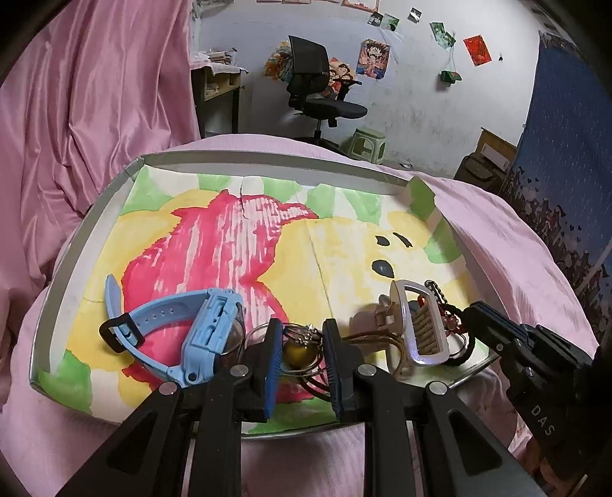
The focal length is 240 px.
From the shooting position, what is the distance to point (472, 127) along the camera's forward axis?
5.413 feet

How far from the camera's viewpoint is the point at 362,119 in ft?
5.561

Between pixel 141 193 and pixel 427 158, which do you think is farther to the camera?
pixel 427 158

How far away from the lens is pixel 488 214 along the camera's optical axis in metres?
0.381

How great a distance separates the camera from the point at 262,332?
5.38 inches

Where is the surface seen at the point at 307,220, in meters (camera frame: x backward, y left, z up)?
(-0.216, -0.004, 0.042)

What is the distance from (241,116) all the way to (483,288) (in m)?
1.990

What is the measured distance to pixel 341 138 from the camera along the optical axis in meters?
1.813

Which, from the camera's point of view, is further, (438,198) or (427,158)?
(427,158)

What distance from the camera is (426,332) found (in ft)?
0.436

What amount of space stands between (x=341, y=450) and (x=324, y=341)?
0.061m

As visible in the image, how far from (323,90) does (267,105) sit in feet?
1.487

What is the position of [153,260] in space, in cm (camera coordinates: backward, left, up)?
(-15.1, 11.2, 0.4)

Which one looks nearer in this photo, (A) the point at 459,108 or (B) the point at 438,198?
(B) the point at 438,198

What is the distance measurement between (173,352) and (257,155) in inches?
8.55

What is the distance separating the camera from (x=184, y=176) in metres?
0.221

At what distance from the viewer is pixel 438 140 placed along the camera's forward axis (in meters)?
1.806

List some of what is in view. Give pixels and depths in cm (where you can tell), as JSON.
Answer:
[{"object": "shallow tray", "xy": [99, 205]}, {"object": "grey hair clip", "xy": [417, 321]}, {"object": "blue watch", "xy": [203, 333], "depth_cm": 8.6}, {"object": "black braided band", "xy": [465, 354]}]
